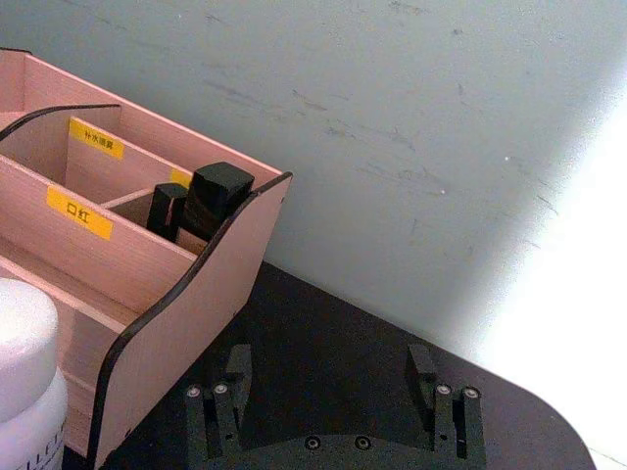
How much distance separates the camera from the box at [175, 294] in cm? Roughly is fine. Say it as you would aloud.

Twenty centimetres

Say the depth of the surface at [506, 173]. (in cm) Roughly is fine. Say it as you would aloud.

Thirty-six centimetres

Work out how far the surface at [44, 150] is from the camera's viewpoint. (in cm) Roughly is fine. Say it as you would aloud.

Twenty-eight centimetres

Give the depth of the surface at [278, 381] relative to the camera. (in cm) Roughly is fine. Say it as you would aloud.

Thirty centimetres

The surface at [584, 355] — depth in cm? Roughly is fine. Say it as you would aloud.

Forty centimetres

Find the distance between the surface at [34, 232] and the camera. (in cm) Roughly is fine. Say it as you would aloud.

Twenty-six centimetres

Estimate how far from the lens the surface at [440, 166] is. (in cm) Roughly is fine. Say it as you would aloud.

Thirty-seven centimetres

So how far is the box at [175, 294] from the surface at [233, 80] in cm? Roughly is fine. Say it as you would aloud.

Twenty-seven centimetres

